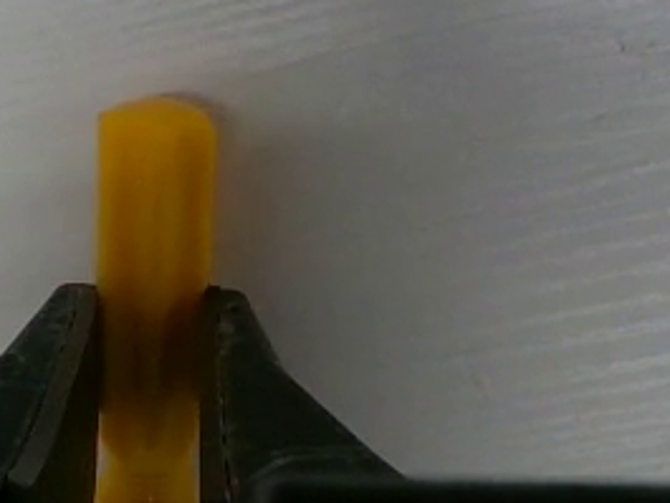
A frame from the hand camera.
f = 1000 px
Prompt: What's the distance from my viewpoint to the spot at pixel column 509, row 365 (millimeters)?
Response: Around 156 mm.

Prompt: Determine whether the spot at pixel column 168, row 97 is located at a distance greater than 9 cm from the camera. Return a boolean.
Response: True

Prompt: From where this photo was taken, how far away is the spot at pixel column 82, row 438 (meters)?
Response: Around 0.110 m.

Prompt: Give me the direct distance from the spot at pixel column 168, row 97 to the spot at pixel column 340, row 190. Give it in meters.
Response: Around 0.029 m.

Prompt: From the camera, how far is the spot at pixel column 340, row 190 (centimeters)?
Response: Around 15.0 cm.

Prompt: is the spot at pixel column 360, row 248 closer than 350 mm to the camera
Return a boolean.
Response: True

